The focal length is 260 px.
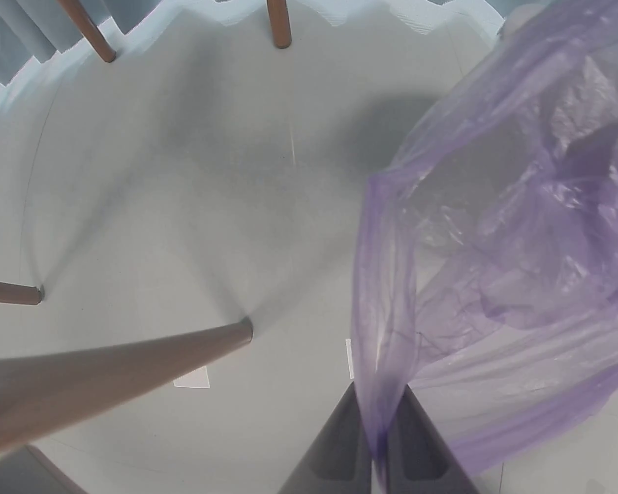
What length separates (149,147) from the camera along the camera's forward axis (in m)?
0.348

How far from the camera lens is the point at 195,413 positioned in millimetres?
284

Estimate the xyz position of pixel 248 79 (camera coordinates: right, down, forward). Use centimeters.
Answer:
(-10.3, -25.0, 35.2)

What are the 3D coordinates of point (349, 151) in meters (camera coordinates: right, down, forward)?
(0.050, -0.127, 0.325)

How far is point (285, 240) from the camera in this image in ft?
1.025

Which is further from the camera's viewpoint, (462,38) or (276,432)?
(462,38)

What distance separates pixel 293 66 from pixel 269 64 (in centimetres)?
3.8

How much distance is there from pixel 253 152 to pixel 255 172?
0.095 feet

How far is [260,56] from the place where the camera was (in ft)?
1.173

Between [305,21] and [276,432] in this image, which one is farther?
[305,21]

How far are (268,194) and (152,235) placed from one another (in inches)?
6.57

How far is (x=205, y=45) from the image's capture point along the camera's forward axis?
0.370 meters

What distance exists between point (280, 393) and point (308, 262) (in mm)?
159

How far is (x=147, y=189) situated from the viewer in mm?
339

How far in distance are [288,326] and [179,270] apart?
155 mm

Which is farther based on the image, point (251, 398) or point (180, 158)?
point (180, 158)

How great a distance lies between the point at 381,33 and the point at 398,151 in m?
0.247

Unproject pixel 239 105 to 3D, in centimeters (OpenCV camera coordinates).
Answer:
(-10.8, -20.2, 34.6)

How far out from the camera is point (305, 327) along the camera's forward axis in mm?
292

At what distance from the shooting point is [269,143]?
334 millimetres

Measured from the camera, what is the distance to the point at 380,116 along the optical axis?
0.330 meters
